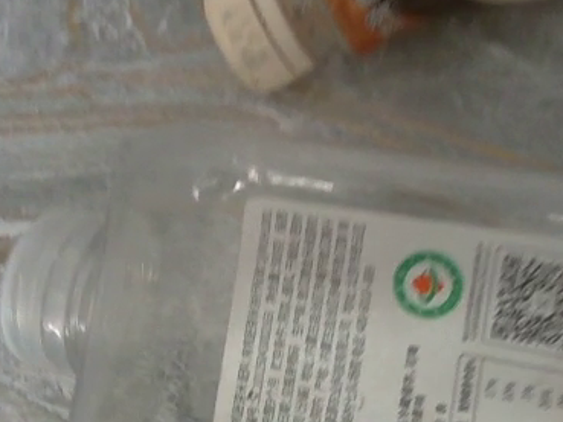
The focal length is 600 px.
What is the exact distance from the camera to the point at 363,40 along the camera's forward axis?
0.143 metres

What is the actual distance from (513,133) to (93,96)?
124 mm

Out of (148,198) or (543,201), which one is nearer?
(148,198)

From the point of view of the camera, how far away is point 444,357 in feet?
0.358

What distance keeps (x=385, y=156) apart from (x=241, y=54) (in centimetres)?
4.9

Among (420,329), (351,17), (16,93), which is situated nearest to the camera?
(420,329)

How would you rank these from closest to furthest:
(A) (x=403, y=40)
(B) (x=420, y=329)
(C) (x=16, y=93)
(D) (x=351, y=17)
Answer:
(B) (x=420, y=329)
(D) (x=351, y=17)
(A) (x=403, y=40)
(C) (x=16, y=93)

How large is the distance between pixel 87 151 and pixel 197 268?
82mm

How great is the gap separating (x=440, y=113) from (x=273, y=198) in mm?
70

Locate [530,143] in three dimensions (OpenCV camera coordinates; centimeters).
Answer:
(6.6, -1.8, 15.8)

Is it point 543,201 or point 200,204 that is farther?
point 543,201

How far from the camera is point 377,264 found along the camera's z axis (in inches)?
4.41

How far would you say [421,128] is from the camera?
0.539ft

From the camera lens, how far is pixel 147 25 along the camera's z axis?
0.182 m

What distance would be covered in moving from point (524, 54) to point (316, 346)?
0.102 meters

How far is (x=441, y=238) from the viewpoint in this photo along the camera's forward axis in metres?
0.110

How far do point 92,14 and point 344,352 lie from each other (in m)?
0.136

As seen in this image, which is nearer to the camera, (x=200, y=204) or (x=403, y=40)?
(x=200, y=204)

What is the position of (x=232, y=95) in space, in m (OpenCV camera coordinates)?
(-0.014, -0.034, 0.175)

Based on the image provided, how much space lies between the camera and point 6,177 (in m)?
0.187

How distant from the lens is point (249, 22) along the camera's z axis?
14.3 centimetres

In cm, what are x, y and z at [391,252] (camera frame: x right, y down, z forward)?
(2.1, 0.8, 11.2)

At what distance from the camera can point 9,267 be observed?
7.25 inches
